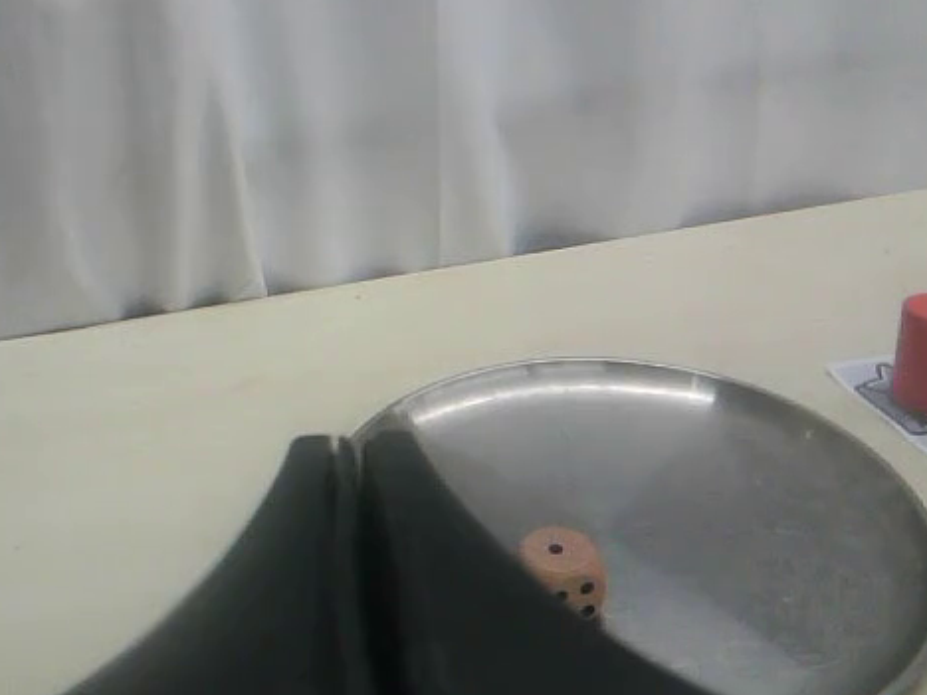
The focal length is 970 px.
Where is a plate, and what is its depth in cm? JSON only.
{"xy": [779, 565], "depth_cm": 39.8}
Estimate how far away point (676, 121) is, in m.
0.717
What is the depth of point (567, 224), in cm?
74.1
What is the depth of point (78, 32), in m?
0.601
